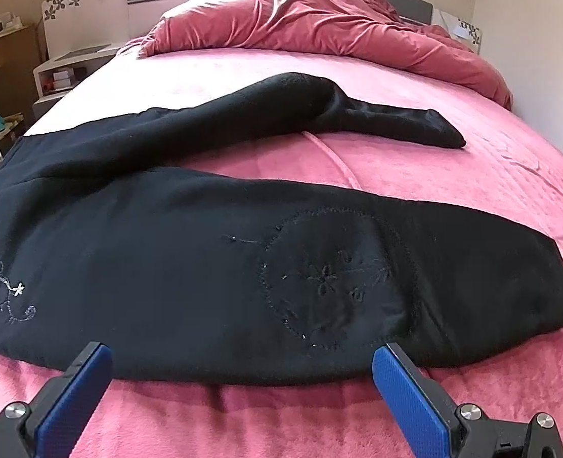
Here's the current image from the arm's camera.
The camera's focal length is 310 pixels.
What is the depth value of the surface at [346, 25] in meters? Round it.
0.96 m
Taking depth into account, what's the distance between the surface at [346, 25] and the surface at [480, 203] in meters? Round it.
0.92 m
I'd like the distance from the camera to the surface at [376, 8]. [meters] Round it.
1.36 m
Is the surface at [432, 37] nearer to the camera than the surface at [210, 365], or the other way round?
the surface at [210, 365]
